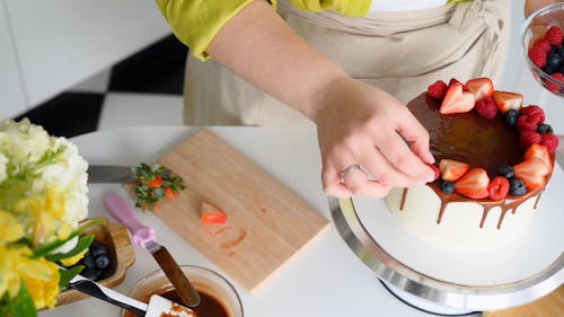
| the halved strawberry near (474, 184)_width (meters) | 0.03 |
| the wooden cutting board near (244, 204) observed depth (meters) | 1.31 |
